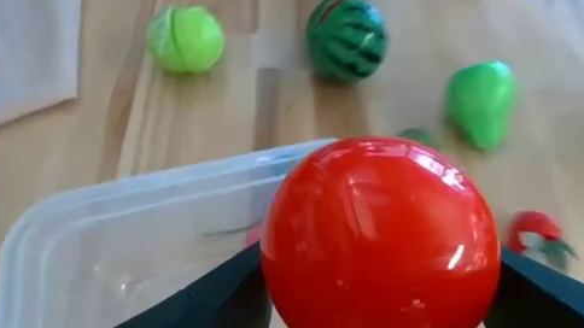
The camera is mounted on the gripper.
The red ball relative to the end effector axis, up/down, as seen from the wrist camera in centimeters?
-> 1.9 centimeters up
